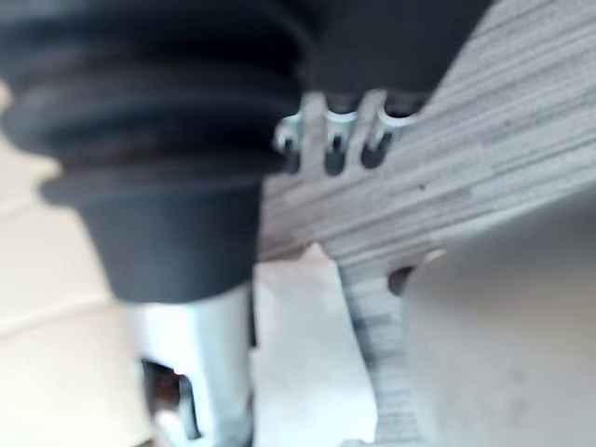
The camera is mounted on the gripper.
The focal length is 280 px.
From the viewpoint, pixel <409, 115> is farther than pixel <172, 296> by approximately 5.6 centimetres.
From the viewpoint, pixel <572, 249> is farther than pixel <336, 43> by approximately 8.2 centimetres.
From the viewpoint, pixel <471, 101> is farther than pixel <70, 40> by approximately 56.1 centimetres.
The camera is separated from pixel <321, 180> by 75.5 centimetres.
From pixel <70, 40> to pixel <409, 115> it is 11.8 centimetres.
